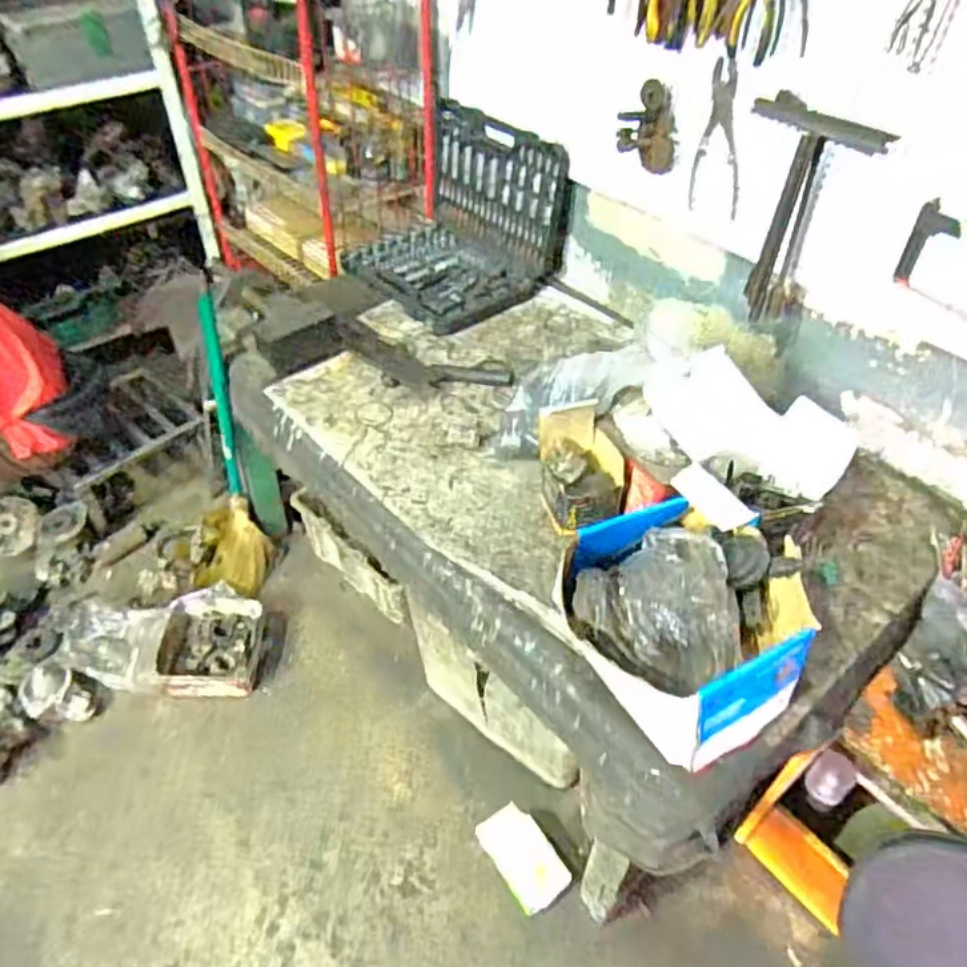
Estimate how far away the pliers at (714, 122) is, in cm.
120.4
